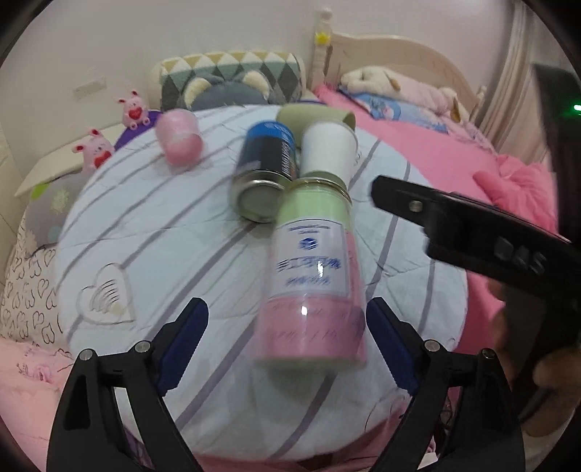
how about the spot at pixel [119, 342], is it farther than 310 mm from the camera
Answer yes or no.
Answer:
No.
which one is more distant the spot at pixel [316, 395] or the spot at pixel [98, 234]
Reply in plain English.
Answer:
The spot at pixel [98, 234] is farther.
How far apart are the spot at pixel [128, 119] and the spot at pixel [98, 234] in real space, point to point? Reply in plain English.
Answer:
My estimate is 732 mm.
